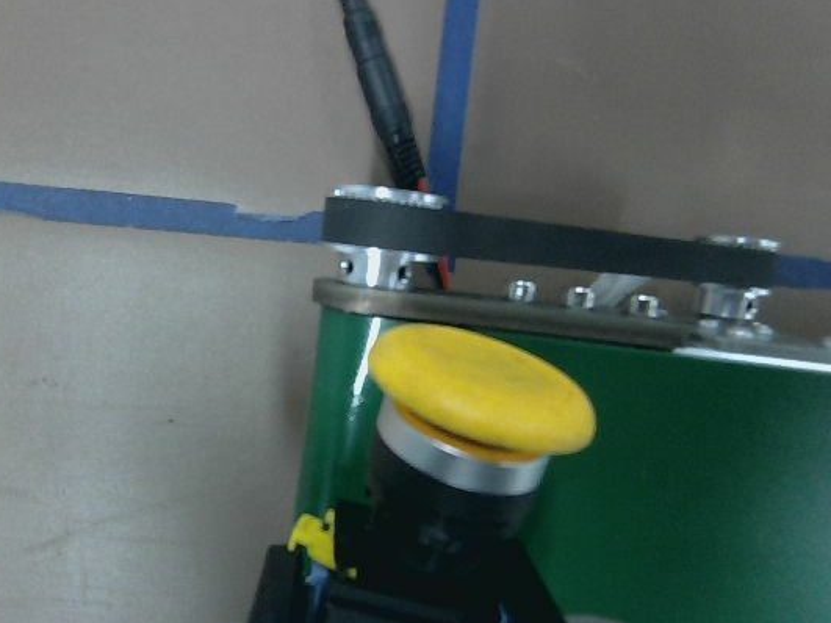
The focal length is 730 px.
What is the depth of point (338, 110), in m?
0.22
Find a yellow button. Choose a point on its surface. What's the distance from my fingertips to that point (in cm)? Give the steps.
Where the fingertips would meet: pixel (390, 585), depth: about 16.0 cm
Yellow button: pixel (474, 385), depth: about 13.2 cm
Forward = object depth - fingertip depth = 13.2 - 16.0 = -2.8 cm
Right of the fingertips: about 1.3 cm
Down from the fingertips: about -4.6 cm
Straight-line distance = sqrt(forward^2 + right^2 + down^2) = sqrt((-2.8)^2 + 1.3^2 + (-4.6)^2) = 5.5 cm
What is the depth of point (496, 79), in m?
0.22
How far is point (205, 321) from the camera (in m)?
0.23
